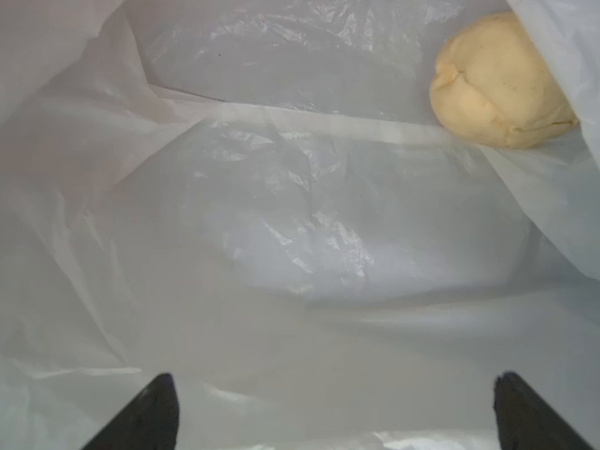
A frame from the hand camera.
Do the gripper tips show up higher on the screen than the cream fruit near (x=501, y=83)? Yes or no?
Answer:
No.
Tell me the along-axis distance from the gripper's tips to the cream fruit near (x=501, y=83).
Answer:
Estimated 12.6cm.
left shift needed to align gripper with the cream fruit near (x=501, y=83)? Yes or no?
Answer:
No
